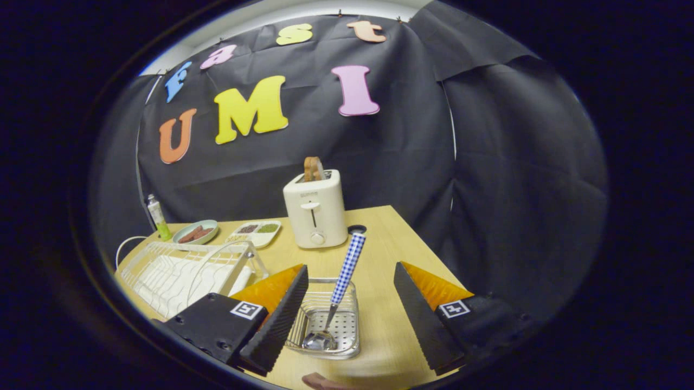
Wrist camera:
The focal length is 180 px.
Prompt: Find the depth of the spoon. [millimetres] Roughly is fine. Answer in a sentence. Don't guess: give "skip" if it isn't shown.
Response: The camera is separated from the spoon by 137 millimetres.

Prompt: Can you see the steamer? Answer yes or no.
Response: No.

